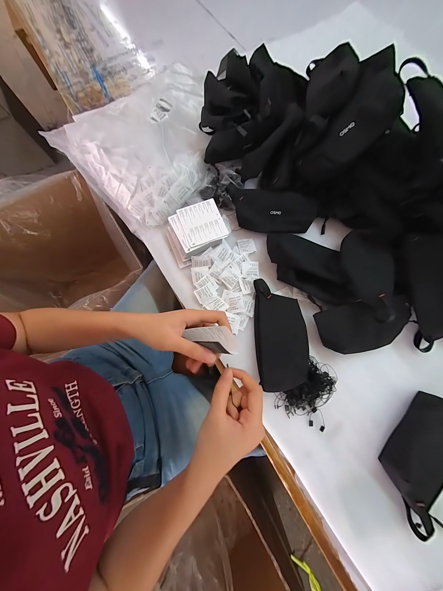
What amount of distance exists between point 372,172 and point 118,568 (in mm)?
755

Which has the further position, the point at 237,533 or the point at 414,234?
the point at 237,533

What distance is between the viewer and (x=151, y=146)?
1.501 ft

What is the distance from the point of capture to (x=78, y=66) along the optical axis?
0.641 m

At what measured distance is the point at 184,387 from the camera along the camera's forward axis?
0.463m

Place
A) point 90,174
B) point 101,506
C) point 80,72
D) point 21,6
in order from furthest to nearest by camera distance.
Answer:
point 21,6 → point 80,72 → point 90,174 → point 101,506

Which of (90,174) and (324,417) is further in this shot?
(90,174)

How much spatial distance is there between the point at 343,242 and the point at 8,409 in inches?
23.43

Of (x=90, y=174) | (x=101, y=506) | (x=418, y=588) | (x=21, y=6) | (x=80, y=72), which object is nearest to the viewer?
(x=101, y=506)

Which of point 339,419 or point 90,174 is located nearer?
point 339,419

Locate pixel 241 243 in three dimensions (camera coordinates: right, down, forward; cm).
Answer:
(4.7, -12.4, 46.5)

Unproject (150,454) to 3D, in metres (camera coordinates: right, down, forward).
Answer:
(-0.137, 0.306, 0.373)

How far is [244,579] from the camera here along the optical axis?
69.1cm

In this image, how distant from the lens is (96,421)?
29.1 centimetres

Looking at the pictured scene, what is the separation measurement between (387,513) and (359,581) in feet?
0.358

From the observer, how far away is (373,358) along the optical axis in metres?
0.395

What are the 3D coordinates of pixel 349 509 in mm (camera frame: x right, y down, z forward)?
(224, 372, 339)

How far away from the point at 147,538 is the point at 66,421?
171mm

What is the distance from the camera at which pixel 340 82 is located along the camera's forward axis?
0.378 metres

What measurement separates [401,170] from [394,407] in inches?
18.26

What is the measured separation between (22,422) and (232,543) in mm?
1065

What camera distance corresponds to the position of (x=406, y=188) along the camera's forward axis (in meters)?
0.385

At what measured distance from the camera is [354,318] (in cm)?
37.0
